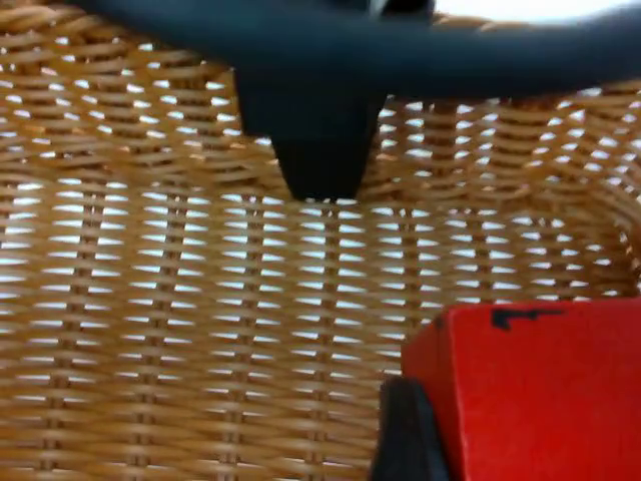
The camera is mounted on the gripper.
<question>Does the point at [249, 148] appear deeper in the image than the point at [540, 392]? Return a boolean.</question>
<answer>True</answer>
<question>Depth estimate for the point at [515, 121], please. (Unit: cm)</question>
<answer>About 19 cm</answer>
<question>The point at [251, 344] is how far from the point at [401, 243] (cm)?</question>
<answer>About 6 cm</answer>
<question>closest to cam between the point at [251, 344] and the point at [543, 452]?</question>
<answer>The point at [543, 452]</answer>
<question>Estimate how far from the lens the point at [401, 243] is. (Unit: cm)</question>
<answer>About 20 cm</answer>
<question>Straight-line distance, the point at [186, 257] to the point at [540, 392] (cm)?</question>
<answer>About 14 cm</answer>
<question>Distance from the point at [249, 148] to the point at [515, 121] (cm)?</question>
<answer>About 8 cm</answer>
<question>Distance from camera to the point at [186, 257]: does it exceed 27 cm? Return a boolean.</question>
<answer>False</answer>
